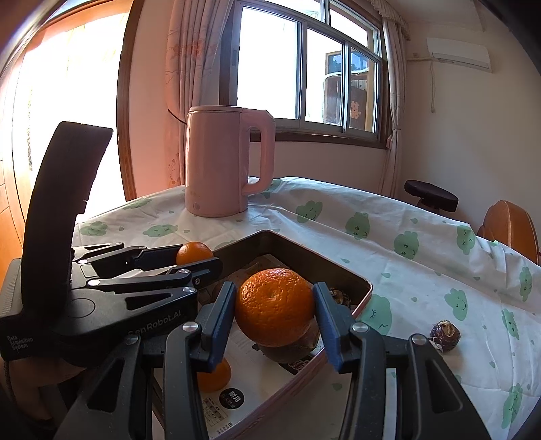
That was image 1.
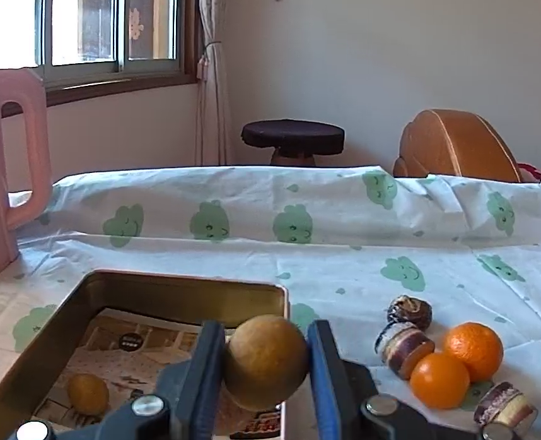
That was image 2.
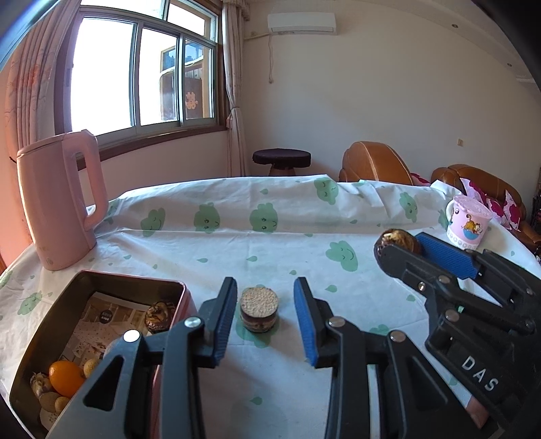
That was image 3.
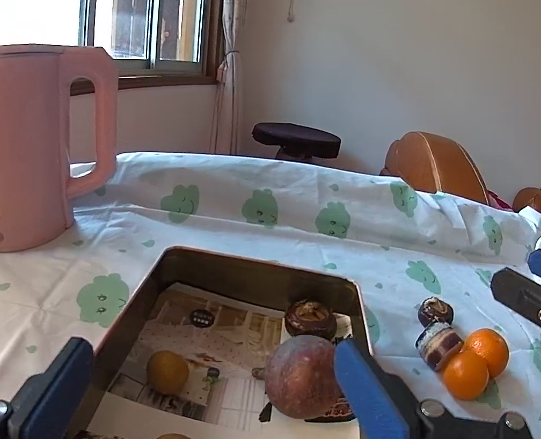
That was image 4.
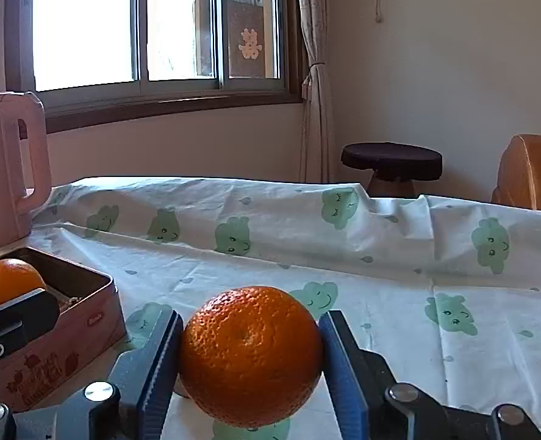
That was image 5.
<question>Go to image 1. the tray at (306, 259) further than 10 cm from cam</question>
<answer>Yes.</answer>
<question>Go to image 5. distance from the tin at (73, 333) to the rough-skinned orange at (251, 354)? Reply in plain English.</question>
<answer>Around 18.5 cm.</answer>
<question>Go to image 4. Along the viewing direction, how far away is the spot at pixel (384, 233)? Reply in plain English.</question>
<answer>I'd say 41.3 cm.</answer>
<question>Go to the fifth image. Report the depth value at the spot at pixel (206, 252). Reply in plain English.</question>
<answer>Depth: 41.6 cm.</answer>
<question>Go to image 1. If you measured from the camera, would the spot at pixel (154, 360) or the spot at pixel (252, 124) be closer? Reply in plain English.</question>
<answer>The spot at pixel (154, 360).</answer>
